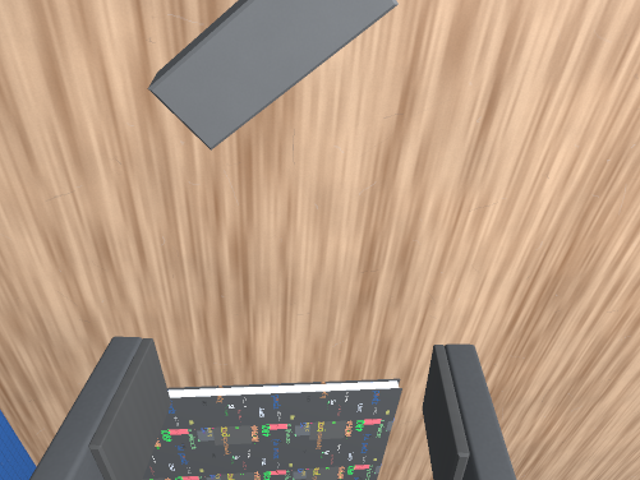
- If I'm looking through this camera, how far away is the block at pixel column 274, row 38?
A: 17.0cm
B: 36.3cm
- A
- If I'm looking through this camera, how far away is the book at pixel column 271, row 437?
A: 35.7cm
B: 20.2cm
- A
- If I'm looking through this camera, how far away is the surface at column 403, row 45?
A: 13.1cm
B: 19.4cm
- B
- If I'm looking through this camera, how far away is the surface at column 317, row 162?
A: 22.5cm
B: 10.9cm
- A
